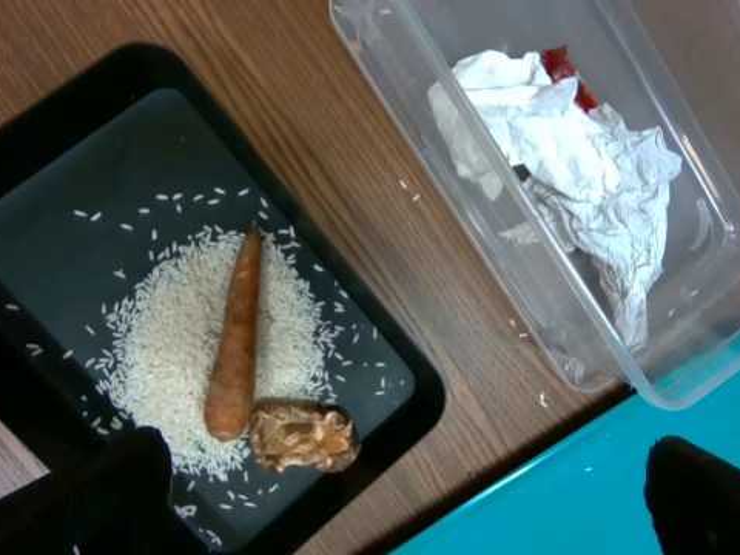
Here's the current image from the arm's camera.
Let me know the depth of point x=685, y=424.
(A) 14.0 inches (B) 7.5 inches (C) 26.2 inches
(A) 14.0 inches
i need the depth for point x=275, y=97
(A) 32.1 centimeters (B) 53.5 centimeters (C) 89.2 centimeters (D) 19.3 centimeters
(A) 32.1 centimeters
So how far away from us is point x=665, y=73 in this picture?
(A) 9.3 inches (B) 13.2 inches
(B) 13.2 inches
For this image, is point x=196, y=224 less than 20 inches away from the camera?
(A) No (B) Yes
(B) Yes
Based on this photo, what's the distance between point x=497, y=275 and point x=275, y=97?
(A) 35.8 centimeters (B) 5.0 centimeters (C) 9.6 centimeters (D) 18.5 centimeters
(D) 18.5 centimeters
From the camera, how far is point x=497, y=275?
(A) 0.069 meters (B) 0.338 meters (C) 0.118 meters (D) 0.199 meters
(B) 0.338 meters
